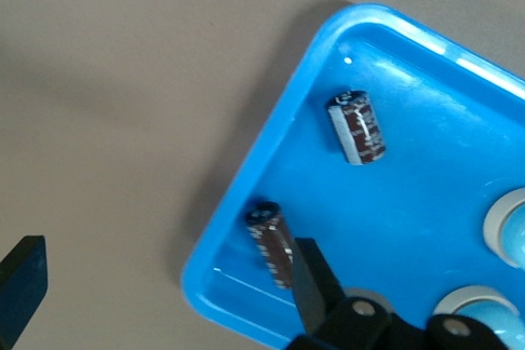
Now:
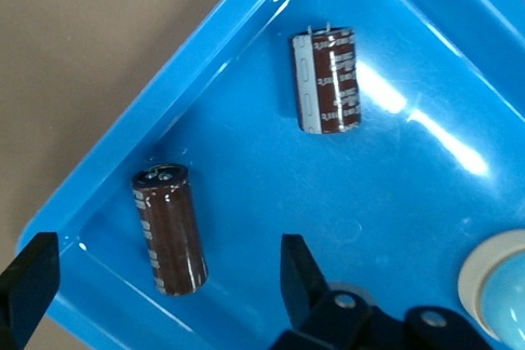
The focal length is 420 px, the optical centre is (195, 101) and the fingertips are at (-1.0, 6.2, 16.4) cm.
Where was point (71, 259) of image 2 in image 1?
[213, 279]
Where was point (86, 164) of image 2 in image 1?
[217, 220]
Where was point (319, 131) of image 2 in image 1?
[360, 163]
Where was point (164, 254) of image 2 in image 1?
[278, 263]
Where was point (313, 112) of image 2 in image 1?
[354, 152]
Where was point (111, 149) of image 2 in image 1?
[231, 207]
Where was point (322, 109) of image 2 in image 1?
[359, 150]
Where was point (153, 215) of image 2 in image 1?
[266, 240]
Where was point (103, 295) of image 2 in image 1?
[241, 299]
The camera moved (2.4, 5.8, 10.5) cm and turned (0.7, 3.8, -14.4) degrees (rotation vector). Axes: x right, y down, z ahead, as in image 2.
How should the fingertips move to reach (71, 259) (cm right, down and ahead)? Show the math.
Match in image 1: (213, 279)
Lens distortion: small
Without the rotation = (213, 279) rotated by (-0.7, -3.8, 14.4) degrees = (140, 281)
Parallax in x = 140 - 71 = 69 px
Pixels from centre = 140 - 195 = -55 px
Depth = (focal length * move right - pixels from centre * move ahead) / parallax = (420 * 2.4 - (-55) * 10.5) / 69 = (1008 - (-577.5)) / 69 = 1585.5 / 69 = 23.0 cm
Right of the camera = (x - centre x) * depth / focal length = (71 - 195) * 23.0 / 420 = -6.8 cm
Down from the camera = (y - centre y) * depth / focal length = (259 - 101) * 23.0 / 420 = 8.7 cm
Offset = (right, down, depth) - fingertips = (-6.8, 8.7, 23.0) - (-1.0, 6.2, 16.4) = (-5.8, 2.5, 6.6) cm
Between the fingers? no
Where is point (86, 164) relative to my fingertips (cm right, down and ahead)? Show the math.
Match in image 1: (217, 220)
Lens distortion: small
Without the rotation = (217, 220) rotated by (-0.7, -3.8, 14.4) degrees = (158, 224)
Parallax in x = 158 - 86 = 72 px
Pixels from centre = 158 - 195 = -37 px
Depth = (focal length * move right - pixels from centre * move ahead) / parallax = (420 * 2.4 - (-37) * 10.5) / 72 = (1008 - (-388.5)) / 72 = 1396.5 / 72 = 19.4 cm
Right of the camera = (x - centre x) * depth / focal length = (86 - 195) * 19.4 / 420 = -5.0 cm
Down from the camera = (y - centre y) * depth / focal length = (164 - 101) * 19.4 / 420 = 2.9 cm
Offset = (right, down, depth) - fingertips = (-5.0, 2.9, 19.4) - (-1.0, 6.2, 16.4) = (-4.0, -3.3, 3.0) cm
Between the fingers? no
